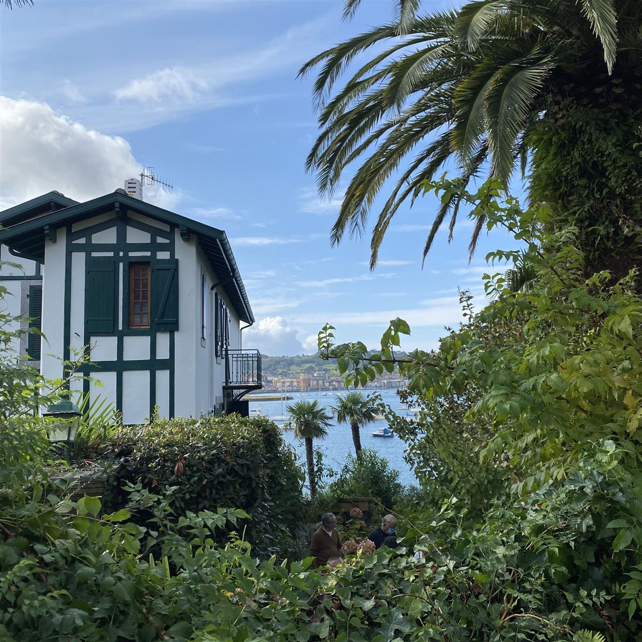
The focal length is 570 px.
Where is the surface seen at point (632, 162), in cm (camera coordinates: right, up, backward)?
(362, 184, -666)

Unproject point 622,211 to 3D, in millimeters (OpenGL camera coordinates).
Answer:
(3515, 1276, -6676)

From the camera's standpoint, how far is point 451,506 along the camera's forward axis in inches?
120

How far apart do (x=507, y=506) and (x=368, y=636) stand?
4.20ft

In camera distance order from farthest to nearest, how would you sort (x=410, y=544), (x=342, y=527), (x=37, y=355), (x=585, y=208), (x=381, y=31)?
(x=37, y=355) > (x=342, y=527) > (x=381, y=31) > (x=585, y=208) > (x=410, y=544)

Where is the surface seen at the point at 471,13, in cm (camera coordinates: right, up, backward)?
(165, 337, -627)

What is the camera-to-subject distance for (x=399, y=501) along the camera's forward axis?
12.7 m

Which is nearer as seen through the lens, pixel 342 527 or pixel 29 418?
pixel 29 418

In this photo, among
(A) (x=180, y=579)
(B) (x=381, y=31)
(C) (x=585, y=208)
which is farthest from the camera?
(B) (x=381, y=31)

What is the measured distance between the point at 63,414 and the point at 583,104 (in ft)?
23.2

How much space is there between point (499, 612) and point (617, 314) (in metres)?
1.65

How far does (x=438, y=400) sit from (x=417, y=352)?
5.66 m

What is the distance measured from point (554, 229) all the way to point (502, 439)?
4245 millimetres

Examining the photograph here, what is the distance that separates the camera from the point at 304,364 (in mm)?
61469

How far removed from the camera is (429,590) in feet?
7.93

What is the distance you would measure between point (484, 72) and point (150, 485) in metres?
6.61

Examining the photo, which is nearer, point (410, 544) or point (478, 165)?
point (410, 544)

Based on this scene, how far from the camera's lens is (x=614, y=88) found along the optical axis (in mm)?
6973

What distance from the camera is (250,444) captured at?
764 cm

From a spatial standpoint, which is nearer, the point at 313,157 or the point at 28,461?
the point at 28,461

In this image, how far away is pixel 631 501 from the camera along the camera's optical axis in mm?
2486

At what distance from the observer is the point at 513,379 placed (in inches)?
116

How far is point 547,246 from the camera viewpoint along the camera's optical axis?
3.93 metres
